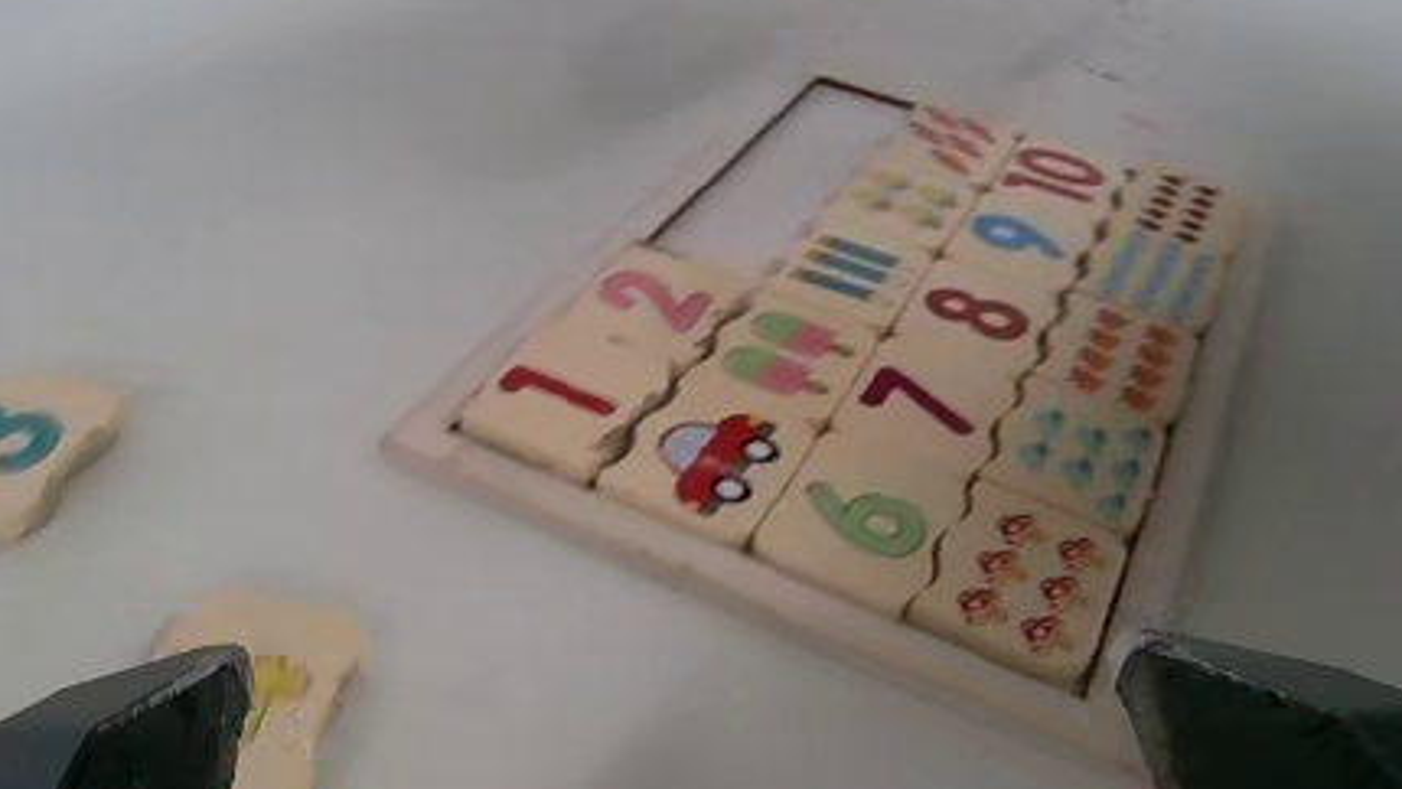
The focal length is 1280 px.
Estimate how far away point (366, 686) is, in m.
0.19
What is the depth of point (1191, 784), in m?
0.09
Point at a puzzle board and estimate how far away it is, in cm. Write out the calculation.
Pixel: (888, 389)
Edge pixels: (597, 259), (1205, 486)
Apparent size = sqrt((1205 - 597)^2 + (486 - 259)^2) = 649 px
Physical size: about 12.6 cm
Distance = focal length * physical size / apparent size = 1280 * 12.6 / 649 = 24.9 cm
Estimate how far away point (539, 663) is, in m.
0.19
